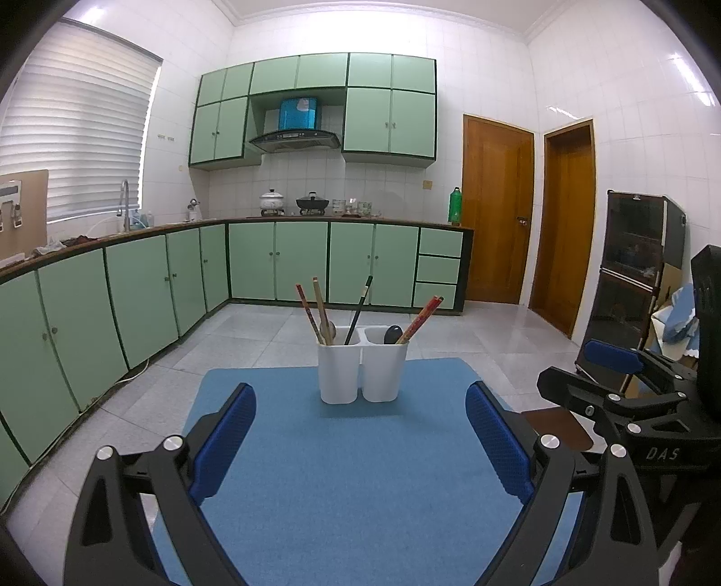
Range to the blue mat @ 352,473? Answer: 0.322 m
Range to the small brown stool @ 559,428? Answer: 0.693 m
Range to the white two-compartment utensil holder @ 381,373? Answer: 0.452 m
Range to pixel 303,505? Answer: 0.265 m
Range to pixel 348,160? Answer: 2.388 m
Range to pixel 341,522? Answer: 0.248 m
